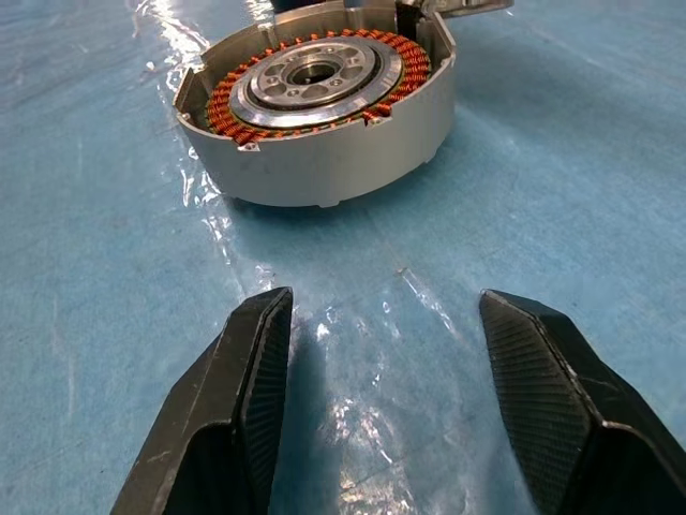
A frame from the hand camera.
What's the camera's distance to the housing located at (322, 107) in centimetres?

13.4 cm.

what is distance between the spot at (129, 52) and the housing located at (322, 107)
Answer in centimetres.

Somewhere around 21.8 cm.

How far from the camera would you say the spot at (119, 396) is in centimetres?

I'd say 11.4 cm.

